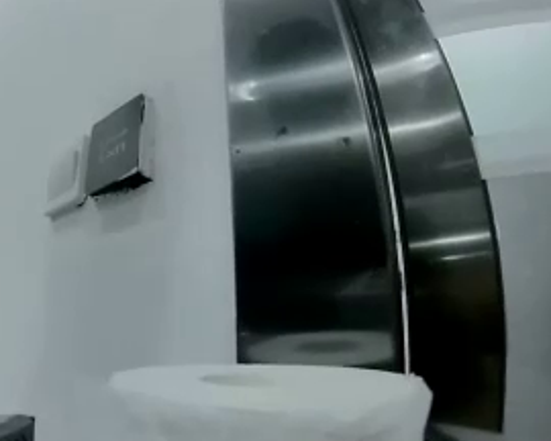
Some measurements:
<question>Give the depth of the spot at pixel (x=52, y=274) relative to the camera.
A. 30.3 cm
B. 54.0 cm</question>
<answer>A</answer>
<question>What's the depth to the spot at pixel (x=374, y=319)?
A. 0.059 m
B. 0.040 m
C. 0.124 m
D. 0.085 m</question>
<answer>C</answer>
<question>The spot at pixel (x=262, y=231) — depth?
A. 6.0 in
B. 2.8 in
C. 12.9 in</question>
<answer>A</answer>
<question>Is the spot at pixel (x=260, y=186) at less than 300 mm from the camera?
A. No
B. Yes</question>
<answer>B</answer>
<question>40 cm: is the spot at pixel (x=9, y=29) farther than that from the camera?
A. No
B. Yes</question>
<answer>B</answer>
